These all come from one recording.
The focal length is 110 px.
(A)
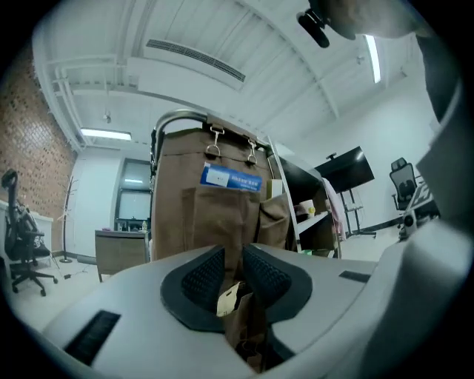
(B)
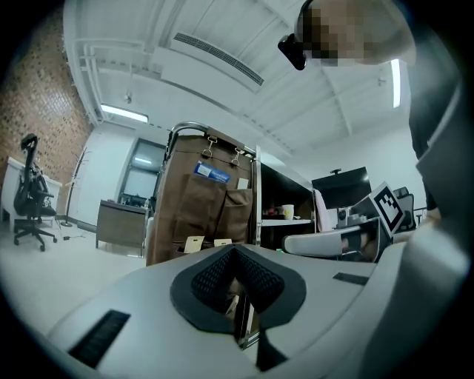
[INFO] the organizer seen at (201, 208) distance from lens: 27.5 cm.
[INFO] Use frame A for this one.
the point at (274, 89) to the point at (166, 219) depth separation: 154.6 cm.
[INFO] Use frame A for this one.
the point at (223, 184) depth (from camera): 17.3 cm.
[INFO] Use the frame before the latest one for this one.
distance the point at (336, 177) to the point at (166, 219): 313.1 cm.
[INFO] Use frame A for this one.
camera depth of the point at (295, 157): 46.6 cm.
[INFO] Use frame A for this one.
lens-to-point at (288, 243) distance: 25.7 cm.
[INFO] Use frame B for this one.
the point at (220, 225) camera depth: 30.7 cm.
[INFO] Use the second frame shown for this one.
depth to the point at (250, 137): 282.9 cm.
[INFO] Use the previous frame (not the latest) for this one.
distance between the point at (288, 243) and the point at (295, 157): 37.7 cm.
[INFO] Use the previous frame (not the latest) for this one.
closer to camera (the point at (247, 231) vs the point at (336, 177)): The point at (247, 231).
